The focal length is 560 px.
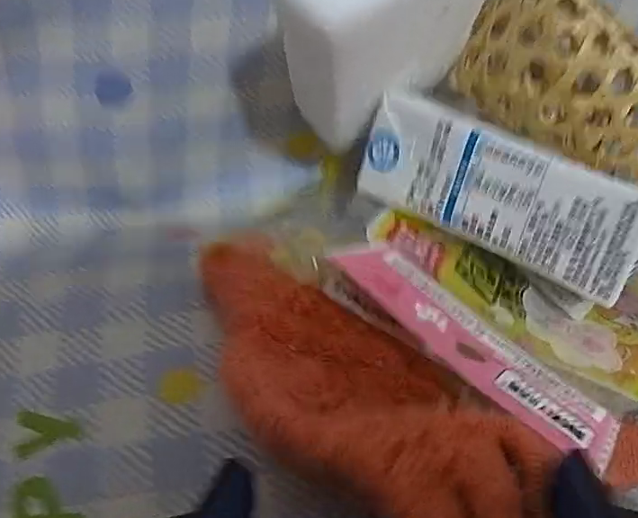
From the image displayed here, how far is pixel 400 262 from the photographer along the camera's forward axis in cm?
17.1

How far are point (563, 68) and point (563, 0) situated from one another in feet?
0.084

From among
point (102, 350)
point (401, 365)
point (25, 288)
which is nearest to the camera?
point (401, 365)

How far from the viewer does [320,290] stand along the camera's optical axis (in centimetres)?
15.4

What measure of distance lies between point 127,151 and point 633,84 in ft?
0.657

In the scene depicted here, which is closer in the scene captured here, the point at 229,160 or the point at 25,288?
the point at 25,288

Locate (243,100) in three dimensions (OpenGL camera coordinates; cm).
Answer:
(-3.2, 6.6, -22.2)

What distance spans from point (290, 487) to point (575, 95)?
0.161 meters

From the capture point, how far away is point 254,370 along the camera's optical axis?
0.139 m

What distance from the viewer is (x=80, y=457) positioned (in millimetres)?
136

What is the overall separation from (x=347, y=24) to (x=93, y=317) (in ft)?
0.394

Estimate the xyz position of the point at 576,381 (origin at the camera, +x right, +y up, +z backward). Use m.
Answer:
(0.079, -0.037, -0.154)

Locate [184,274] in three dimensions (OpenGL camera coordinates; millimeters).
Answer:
(-48, -5, -194)

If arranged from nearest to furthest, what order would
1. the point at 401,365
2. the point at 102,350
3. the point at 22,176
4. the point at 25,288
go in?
1. the point at 401,365
2. the point at 102,350
3. the point at 25,288
4. the point at 22,176

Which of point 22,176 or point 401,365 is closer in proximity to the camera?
point 401,365

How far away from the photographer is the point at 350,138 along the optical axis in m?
0.213

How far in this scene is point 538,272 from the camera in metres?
0.174

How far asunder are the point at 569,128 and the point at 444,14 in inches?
2.51

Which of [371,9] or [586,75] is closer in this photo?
[371,9]

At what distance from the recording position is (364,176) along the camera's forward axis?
8.18 inches

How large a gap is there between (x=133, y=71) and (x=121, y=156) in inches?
1.52

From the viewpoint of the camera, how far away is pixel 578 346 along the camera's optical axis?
0.553 ft

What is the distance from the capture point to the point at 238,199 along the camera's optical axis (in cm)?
25.0
